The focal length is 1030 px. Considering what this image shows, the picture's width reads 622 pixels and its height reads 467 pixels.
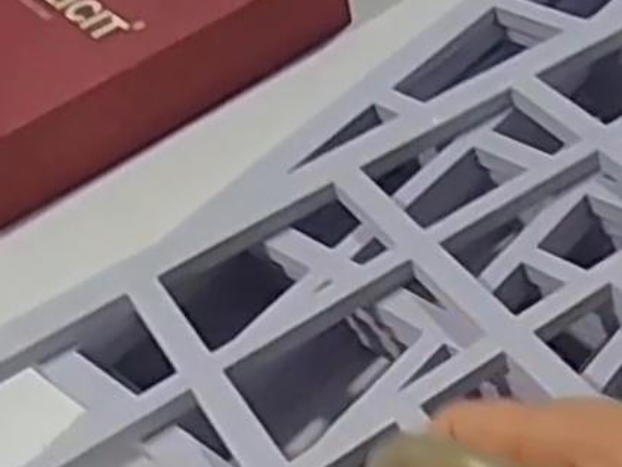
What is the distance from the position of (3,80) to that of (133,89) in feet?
0.264

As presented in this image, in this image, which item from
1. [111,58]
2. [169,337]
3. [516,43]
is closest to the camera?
[169,337]

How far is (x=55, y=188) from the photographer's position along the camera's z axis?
645 mm

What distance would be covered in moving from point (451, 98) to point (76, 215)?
0.799 ft

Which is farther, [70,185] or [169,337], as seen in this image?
[70,185]

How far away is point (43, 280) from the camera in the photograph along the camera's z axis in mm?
606

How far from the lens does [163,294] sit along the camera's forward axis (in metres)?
0.448

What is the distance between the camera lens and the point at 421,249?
1.428 feet

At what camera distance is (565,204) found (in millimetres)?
458

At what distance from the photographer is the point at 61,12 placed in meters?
0.690

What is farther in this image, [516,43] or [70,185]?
[70,185]

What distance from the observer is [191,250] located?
18.19 inches

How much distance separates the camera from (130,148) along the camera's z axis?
0.659 metres

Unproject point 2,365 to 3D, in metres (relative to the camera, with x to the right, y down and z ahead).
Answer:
(-0.126, 0.055, 0.450)

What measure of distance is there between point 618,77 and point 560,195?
11.3 cm

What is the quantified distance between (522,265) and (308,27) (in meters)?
0.326

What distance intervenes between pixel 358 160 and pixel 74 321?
144mm

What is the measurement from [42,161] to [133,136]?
0.184ft

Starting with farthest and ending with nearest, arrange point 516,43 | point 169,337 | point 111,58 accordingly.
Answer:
point 111,58, point 516,43, point 169,337

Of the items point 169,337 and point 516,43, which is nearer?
point 169,337

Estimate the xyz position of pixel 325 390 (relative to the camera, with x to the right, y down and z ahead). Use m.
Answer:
(0.008, 0.075, 0.496)

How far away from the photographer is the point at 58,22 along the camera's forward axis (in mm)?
684

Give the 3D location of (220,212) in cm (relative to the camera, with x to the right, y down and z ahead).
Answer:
(-4.0, -1.0, 47.6)
